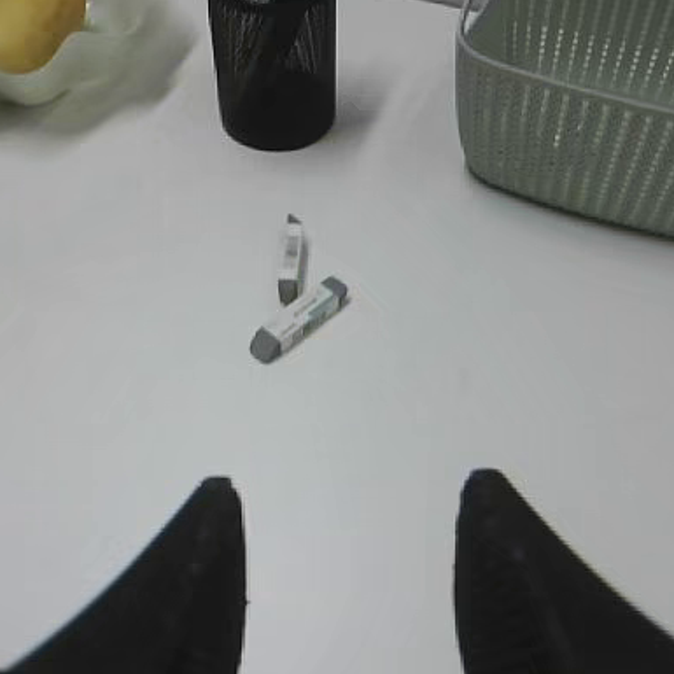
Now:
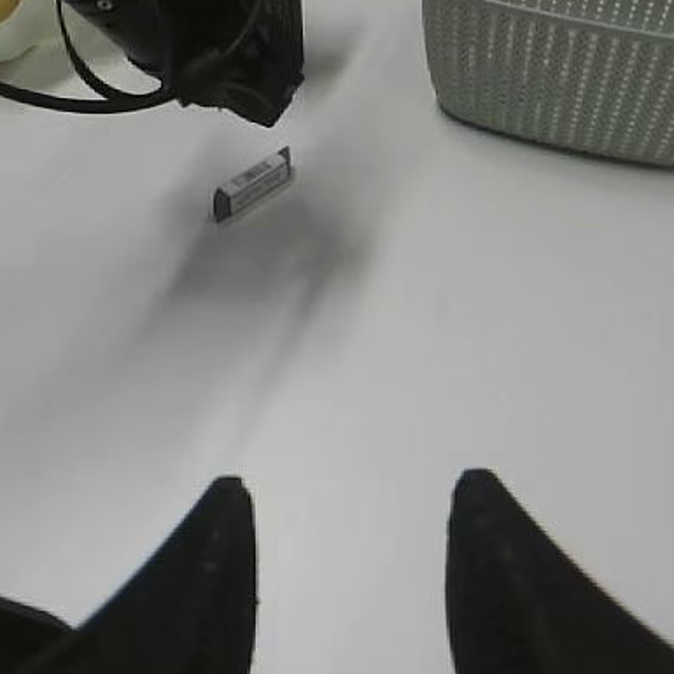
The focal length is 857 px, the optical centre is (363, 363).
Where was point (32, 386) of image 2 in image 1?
[53, 443]
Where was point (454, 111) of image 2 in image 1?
[482, 174]
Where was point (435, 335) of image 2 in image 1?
[456, 407]
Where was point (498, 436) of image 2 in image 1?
hidden
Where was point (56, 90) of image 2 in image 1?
[89, 134]
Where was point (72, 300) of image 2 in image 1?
[97, 355]
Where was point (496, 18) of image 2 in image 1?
[529, 90]
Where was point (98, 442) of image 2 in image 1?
[117, 505]
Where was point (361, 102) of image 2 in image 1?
[390, 160]
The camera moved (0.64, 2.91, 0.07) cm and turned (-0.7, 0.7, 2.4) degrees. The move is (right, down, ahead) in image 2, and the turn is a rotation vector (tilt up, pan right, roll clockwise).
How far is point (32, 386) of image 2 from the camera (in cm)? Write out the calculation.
Same point in image 1: (53, 443)
Lens distortion: small
Corrected for the turn = (53, 443) rotated by (0.7, -0.7, -2.4) degrees = (45, 446)
Disparity in y = 446 - 386 = 60 px
Pixels from centre = 446 - 363 = 83 px
Depth = (focal length * move down - pixels from centre * move ahead) / disparity = (857 * 2.91 - 83 * 0.07) / 60 = (2493.87 - 5.81) / 60 = 2488.06 / 60 = 41.5 cm
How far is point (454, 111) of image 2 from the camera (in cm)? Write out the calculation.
Same point in image 1: (482, 174)
Lens distortion: small
Corrected for the turn = (482, 174) rotated by (0.7, -0.7, -2.4) degrees = (463, 159)
Disparity in y = 159 - 111 = 48 px
Pixels from centre = 159 - 363 = -204 px
Depth = (focal length * move down - pixels from centre * move ahead) / disparity = (857 * 2.91 - (-204) * 0.07) / 48 = (2493.87 - (-14.28)) / 48 = 2508.15 / 48 = 52.3 cm
